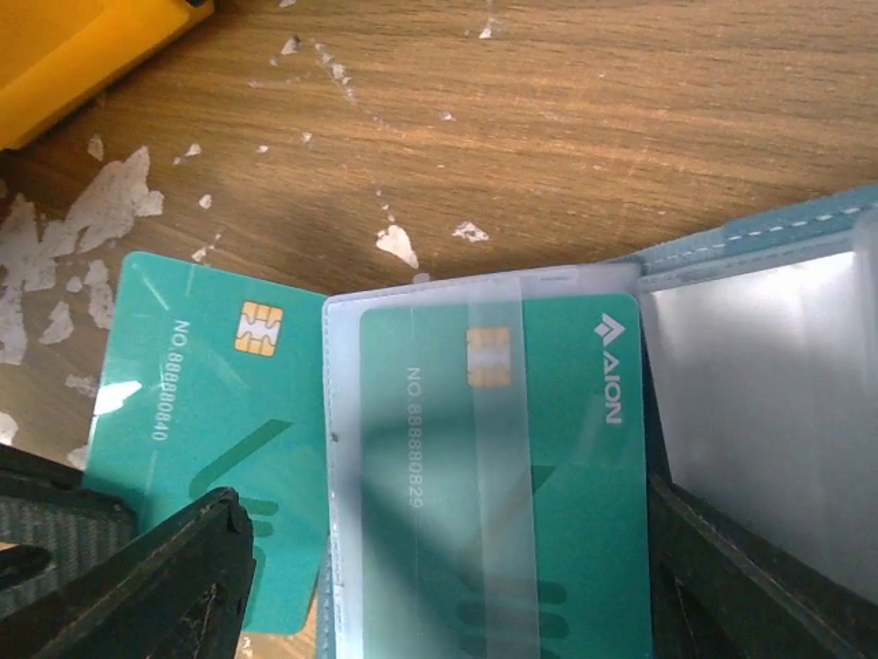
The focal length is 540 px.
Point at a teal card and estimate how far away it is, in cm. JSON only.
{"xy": [431, 363], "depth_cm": 10.4}
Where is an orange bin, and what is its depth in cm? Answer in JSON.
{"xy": [65, 48], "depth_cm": 13.6}
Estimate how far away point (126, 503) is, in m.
0.12
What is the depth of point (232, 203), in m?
0.15
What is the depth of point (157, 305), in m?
0.11
